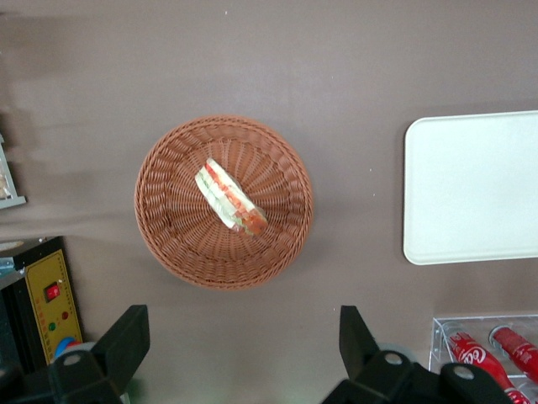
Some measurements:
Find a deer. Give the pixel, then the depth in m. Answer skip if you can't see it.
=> skip
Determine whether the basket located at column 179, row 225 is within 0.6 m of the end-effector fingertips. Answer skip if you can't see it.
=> Yes
